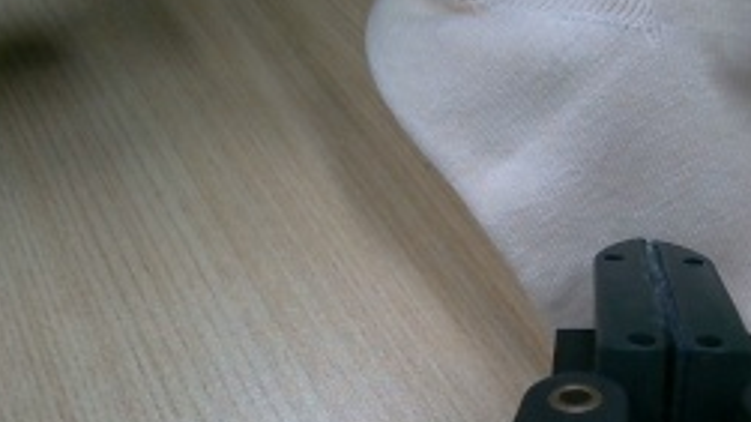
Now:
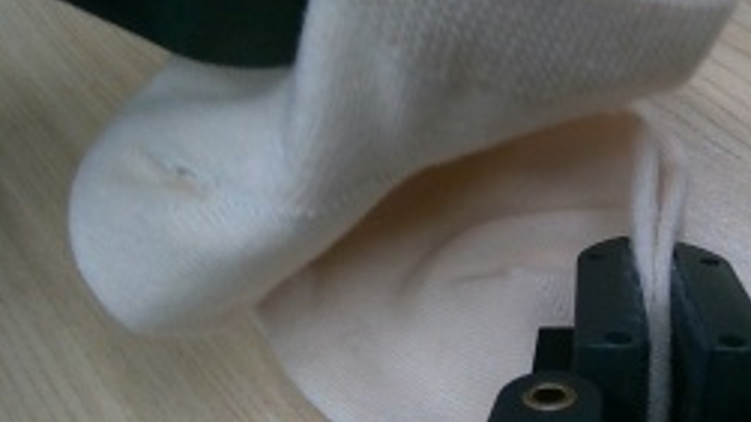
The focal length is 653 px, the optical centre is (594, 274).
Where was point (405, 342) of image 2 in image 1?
hidden
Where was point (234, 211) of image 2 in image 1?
moved
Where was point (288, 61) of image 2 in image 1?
moved
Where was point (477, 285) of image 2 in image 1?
hidden
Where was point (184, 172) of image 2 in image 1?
moved
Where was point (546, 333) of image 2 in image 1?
on the gripper
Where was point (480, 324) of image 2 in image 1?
hidden
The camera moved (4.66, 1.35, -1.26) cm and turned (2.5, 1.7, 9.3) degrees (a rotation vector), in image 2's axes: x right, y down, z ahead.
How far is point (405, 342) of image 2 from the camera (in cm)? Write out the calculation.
Match in image 1: hidden, so can't triangulate
Depth by eye ≈ 10.6 cm
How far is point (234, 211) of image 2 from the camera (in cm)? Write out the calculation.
Match in image 1: it moved, so can't triangulate
Depth by eye ≈ 8.7 cm
